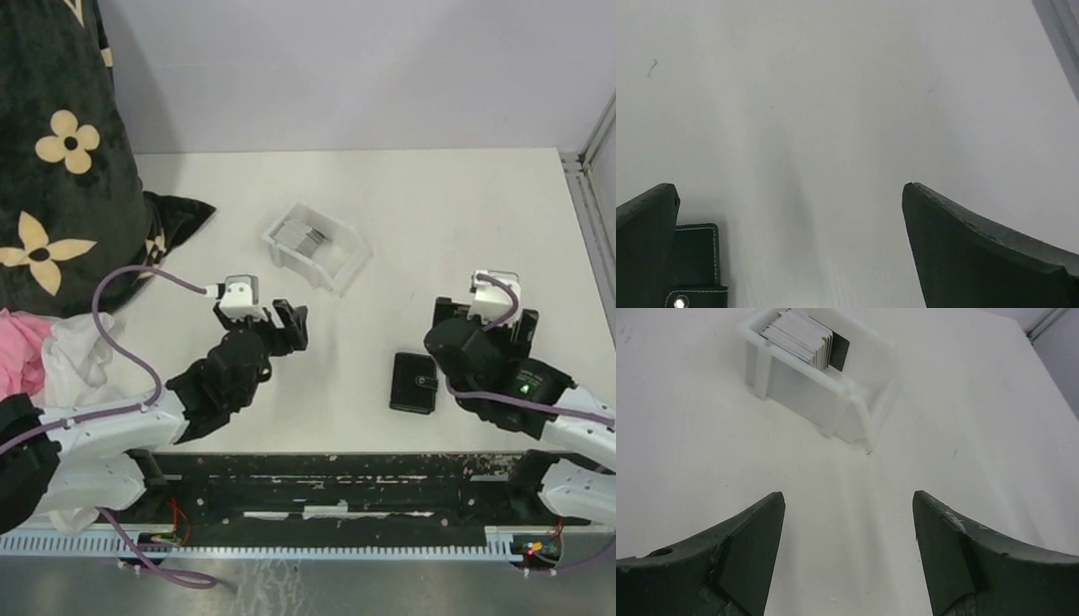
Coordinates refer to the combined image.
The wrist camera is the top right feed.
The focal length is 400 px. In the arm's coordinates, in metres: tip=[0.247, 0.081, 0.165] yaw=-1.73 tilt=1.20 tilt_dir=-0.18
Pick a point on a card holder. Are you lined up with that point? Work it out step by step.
Card holder: at (696, 290)
Going straight down, the gripper lands at: (776, 230)
Error right in the image ~ -0.053 m
Error up in the image ~ -0.042 m
Image right, in the arm's axes = (cos(yaw), sin(yaw)) = (cos(-1.73), sin(-1.73)) = (-0.159, -0.987)
Image up, in the arm's axes = (-sin(yaw), cos(yaw)) = (0.987, -0.159)
Move = error right * image right + error up * image up = -0.053 * (-0.159, -0.987) + (-0.042) * (0.987, -0.159) = (-0.033, 0.059) m
Target = tip + move = (0.247, 0.081) + (-0.033, 0.059) = (0.214, 0.140) m
Distance to move = sqrt((-0.033)**2 + 0.059**2) = 0.068 m
Lined up (within 0.02 m)? 0.068 >= 0.02, so no
